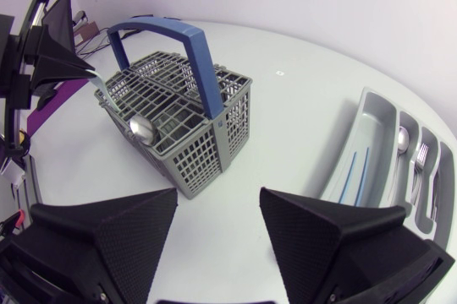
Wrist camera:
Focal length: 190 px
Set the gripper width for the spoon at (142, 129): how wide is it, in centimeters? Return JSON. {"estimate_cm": 2.1}
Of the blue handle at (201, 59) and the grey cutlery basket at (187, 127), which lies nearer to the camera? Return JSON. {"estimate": "blue handle"}
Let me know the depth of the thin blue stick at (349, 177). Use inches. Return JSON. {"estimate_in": 9.8}
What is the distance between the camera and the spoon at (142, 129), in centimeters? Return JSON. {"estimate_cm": 16.9}
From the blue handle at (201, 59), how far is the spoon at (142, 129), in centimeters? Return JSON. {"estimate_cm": 8.3}
